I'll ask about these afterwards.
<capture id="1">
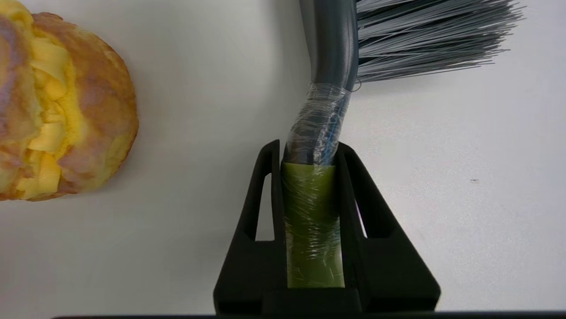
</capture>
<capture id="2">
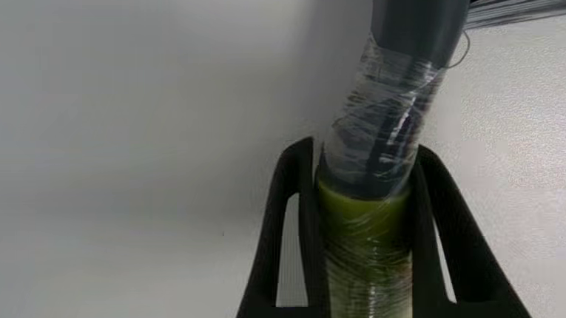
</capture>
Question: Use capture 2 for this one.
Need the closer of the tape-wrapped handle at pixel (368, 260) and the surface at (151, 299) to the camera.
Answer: I'd say the tape-wrapped handle at pixel (368, 260).

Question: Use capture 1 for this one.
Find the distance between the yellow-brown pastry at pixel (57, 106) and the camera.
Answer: About 0.105 metres from the camera.

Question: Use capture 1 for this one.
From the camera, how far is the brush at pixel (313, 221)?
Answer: The brush at pixel (313, 221) sits about 0.103 metres away.

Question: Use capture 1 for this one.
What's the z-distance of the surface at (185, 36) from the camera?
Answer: The depth is 0.139 metres.

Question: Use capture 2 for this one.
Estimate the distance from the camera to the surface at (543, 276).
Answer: It's roughly 0.136 metres from the lens.

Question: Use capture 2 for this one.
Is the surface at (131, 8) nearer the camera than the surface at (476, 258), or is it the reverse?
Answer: the surface at (476, 258)

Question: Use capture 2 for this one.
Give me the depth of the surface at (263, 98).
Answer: Close to 0.128 metres.

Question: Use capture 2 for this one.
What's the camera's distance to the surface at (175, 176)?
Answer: The camera is 0.137 metres from the surface at (175, 176).

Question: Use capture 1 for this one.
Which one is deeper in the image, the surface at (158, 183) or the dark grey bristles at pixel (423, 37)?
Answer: The surface at (158, 183) is the more distant one.

